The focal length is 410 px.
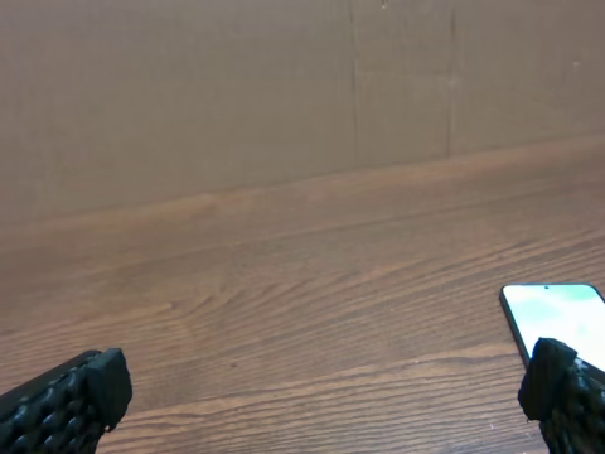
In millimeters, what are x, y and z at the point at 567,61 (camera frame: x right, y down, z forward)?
(393, -245, 593)

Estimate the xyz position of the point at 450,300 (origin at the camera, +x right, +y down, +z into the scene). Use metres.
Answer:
(0.129, 0.064, 0.353)

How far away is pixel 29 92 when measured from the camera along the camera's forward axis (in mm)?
523

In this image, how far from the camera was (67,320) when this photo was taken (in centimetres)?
39.1

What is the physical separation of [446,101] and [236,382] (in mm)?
495

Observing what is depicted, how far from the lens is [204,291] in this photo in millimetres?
405

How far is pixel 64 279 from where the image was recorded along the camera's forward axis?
454 millimetres

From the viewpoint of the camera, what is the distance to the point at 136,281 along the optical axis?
43.5cm

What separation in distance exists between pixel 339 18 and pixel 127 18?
0.264 meters

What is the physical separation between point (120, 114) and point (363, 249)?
1.215ft

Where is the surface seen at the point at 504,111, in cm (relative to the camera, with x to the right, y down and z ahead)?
(30.8, -17.6, 61.6)

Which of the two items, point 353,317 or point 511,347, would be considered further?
point 353,317

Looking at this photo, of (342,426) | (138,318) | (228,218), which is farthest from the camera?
(228,218)

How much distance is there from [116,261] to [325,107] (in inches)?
13.40

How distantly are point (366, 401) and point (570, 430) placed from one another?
214mm

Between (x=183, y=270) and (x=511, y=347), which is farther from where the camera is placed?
(x=183, y=270)

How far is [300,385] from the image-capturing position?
29.5 centimetres

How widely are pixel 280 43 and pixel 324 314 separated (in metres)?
0.367

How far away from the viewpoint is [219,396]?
0.295 metres

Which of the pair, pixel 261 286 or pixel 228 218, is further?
pixel 228 218

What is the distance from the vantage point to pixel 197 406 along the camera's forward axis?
0.952 ft

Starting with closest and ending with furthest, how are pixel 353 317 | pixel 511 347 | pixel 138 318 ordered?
pixel 511 347, pixel 353 317, pixel 138 318

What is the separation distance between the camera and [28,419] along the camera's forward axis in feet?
0.220
